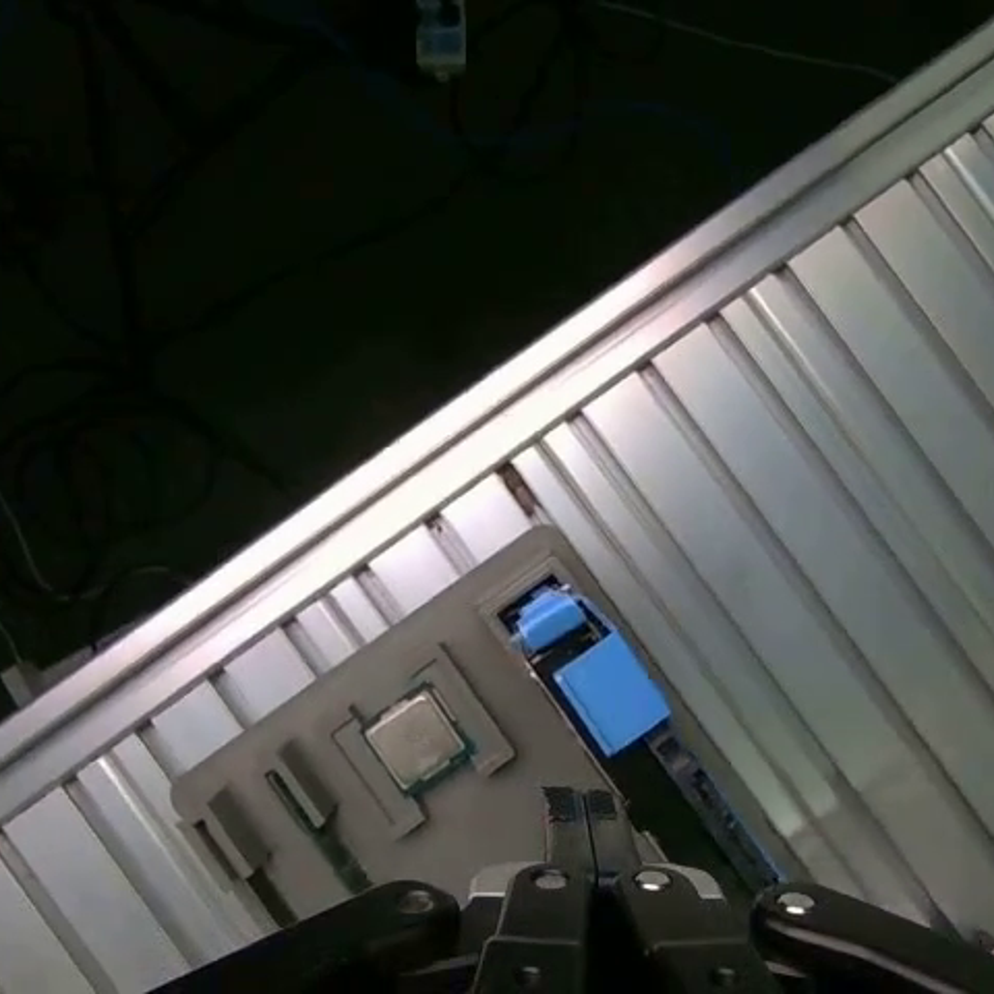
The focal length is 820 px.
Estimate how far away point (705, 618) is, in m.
0.374
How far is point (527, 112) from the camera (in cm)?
121.9
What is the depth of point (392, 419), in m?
1.193
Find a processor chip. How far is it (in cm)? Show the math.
Position in the image: (415, 736)
Edges: (393, 706), (438, 776)
Apparent size = √((438 − 393)² + (776 − 706)²) = 83 px
Actual size ≈ 3.5 cm
Depth = focal length × actual size ÷ apparent size = 820 × 3.5 ÷ 83 = 34.6 cm
